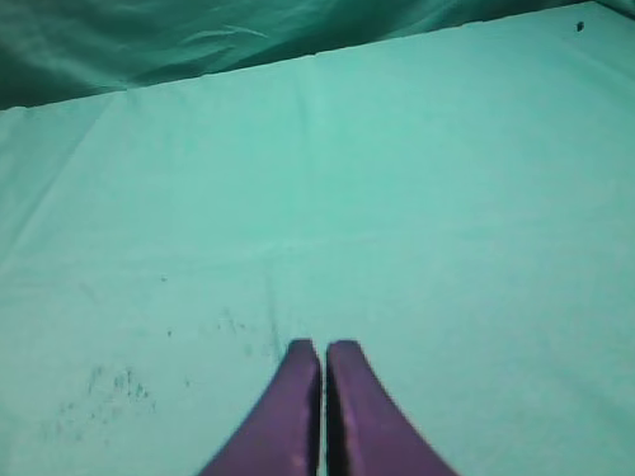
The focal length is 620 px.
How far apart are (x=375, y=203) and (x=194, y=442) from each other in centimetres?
20.2

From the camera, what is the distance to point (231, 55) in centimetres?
74.3

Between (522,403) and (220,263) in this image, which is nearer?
(522,403)

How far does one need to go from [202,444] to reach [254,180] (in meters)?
0.238

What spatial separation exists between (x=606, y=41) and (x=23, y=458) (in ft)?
1.820

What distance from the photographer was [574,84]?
0.511 metres

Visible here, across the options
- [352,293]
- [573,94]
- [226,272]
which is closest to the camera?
[352,293]

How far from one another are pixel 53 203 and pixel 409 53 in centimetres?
37.0

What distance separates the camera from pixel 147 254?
44.1cm

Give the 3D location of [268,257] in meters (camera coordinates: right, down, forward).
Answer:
(-0.032, 0.012, 0.410)

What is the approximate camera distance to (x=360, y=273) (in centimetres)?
37.8

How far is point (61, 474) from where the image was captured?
306 mm

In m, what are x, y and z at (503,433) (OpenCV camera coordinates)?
(0.080, 0.084, 0.276)

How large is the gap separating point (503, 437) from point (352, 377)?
0.656ft

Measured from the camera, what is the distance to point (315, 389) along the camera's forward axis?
0.096 metres

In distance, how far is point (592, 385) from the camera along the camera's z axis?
0.285 m

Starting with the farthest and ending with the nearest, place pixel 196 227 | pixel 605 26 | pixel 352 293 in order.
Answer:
pixel 605 26, pixel 196 227, pixel 352 293

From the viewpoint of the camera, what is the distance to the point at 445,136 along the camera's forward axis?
486mm

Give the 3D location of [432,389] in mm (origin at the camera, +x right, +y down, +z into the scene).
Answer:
(55, 71, 301)

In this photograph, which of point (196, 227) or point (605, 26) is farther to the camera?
point (605, 26)

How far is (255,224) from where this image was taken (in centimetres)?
44.4

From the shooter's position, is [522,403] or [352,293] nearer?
[522,403]

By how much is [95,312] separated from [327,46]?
448 mm
